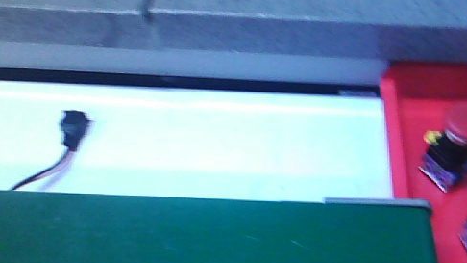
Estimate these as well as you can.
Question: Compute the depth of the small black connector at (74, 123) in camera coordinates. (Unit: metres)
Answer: 0.447 m.

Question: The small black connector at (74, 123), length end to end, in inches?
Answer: 1.5 in.

